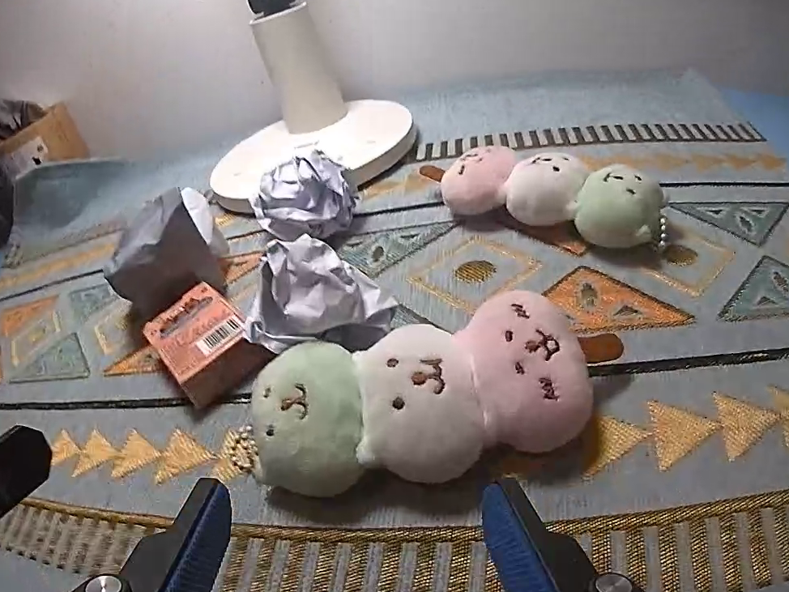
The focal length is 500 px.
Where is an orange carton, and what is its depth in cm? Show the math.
Pixel: (196, 338)
Edges: (168, 370), (241, 316)
Size in the image = √((241 − 168)² + (370 − 316)²) = 91 px
True size ≈ 4.0 cm
Depth = focal length × true size ÷ size in the image = 500 × 4.0 ÷ 91 = 22.0 cm
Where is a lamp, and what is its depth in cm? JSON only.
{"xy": [368, 138], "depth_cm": 32.0}
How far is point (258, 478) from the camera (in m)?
0.18
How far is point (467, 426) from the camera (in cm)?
14.3
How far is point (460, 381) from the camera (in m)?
0.15
